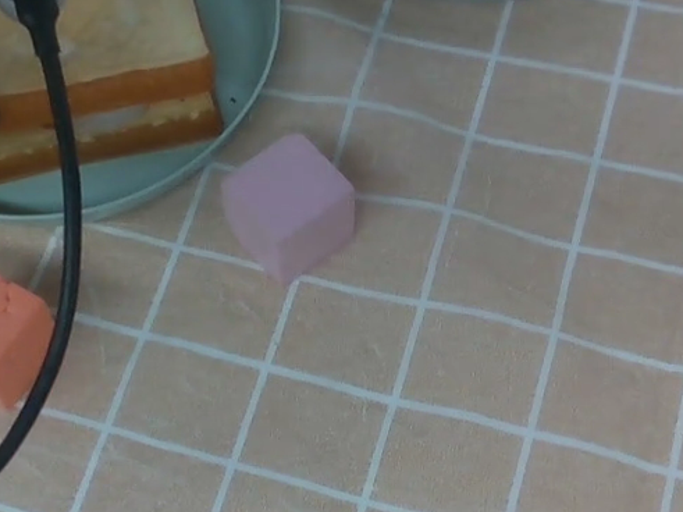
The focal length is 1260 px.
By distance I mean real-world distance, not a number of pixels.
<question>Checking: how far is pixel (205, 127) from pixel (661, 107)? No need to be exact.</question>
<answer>About 7 inches.</answer>
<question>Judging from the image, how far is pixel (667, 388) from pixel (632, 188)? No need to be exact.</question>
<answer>About 3 inches.</answer>
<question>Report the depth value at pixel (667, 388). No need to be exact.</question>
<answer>About 18 inches.</answer>
